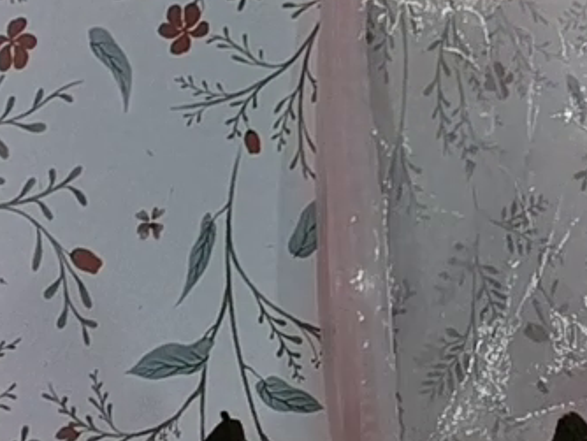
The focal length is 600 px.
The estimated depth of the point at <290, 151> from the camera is 21 centimetres.
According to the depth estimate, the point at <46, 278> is 19 centimetres from the camera.
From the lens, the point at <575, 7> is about 23 centimetres away.
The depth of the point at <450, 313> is 21 centimetres.
